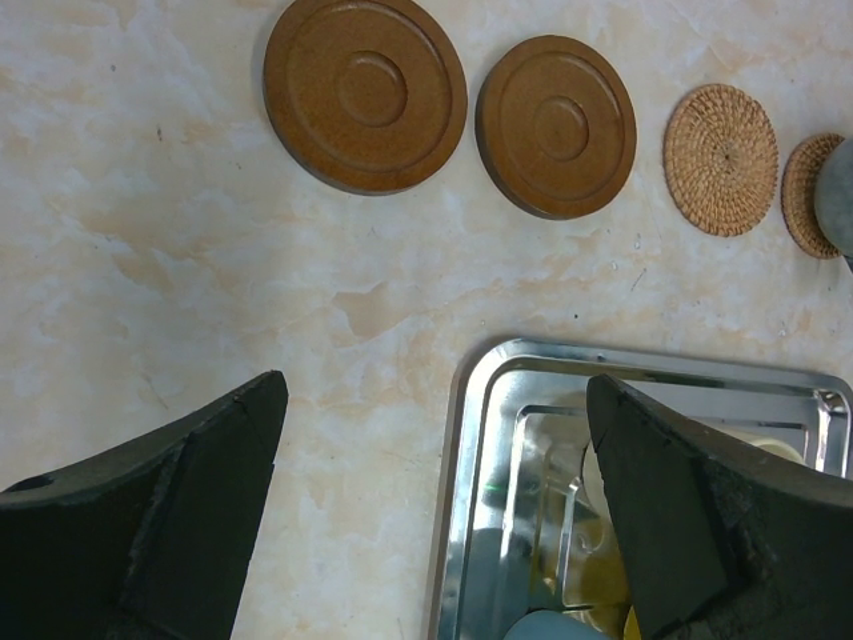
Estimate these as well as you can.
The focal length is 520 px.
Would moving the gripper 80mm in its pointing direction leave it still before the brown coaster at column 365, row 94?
Yes.
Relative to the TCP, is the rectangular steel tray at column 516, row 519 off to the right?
Yes.
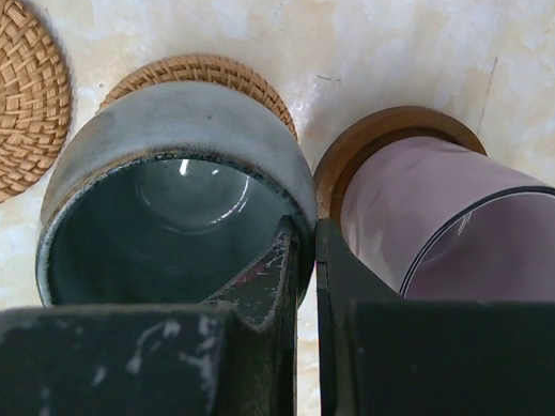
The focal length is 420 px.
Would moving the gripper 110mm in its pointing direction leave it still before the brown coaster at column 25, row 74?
No.
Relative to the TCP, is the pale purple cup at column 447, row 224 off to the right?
Yes.
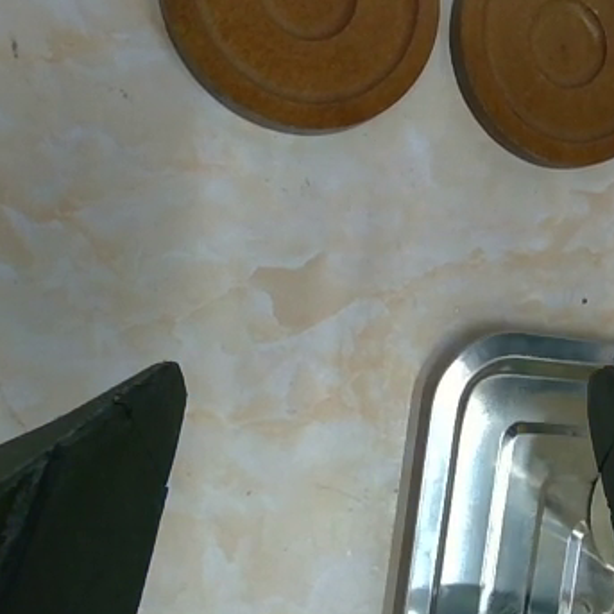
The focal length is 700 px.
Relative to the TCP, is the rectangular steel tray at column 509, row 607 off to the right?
Yes.
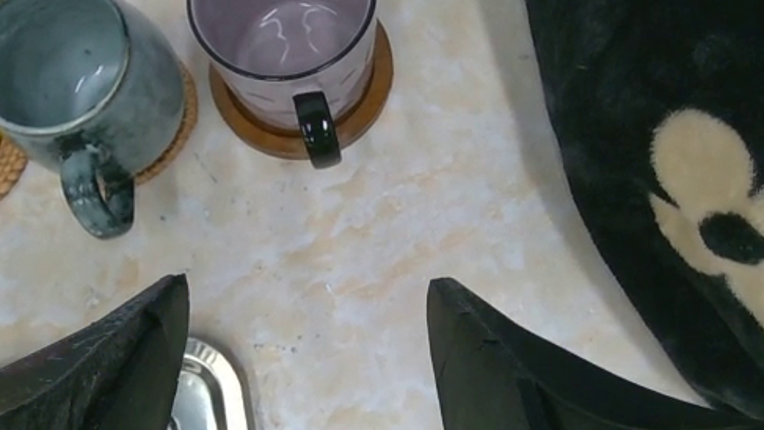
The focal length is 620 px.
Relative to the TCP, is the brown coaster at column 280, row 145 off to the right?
No.
